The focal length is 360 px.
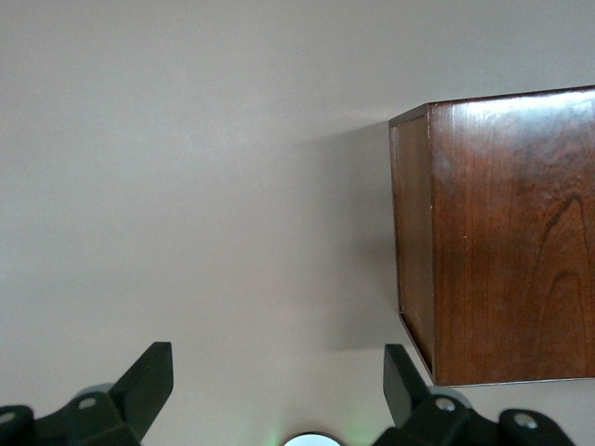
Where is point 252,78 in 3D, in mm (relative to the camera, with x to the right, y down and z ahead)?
(-78, -243, 586)

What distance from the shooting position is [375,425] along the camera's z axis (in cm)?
70.1

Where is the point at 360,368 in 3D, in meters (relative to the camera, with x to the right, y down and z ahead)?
(0.113, 0.267, 0.679)

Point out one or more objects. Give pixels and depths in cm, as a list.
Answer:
- box (507, 233): 40.6 cm

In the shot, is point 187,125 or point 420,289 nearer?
point 420,289

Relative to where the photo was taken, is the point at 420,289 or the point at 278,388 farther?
the point at 278,388

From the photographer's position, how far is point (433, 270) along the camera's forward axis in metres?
0.418

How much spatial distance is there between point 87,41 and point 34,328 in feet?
1.764

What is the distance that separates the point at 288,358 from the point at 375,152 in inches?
16.06

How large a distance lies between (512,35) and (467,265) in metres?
0.396

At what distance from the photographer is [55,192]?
637mm

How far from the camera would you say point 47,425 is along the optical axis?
102 millimetres

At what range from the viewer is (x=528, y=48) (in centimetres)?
56.0

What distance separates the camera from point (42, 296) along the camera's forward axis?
26.66 inches

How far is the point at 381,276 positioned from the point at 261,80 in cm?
39.1

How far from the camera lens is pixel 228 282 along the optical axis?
0.656 metres

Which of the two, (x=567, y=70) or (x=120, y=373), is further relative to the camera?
(x=120, y=373)

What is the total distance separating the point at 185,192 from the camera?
0.628 m
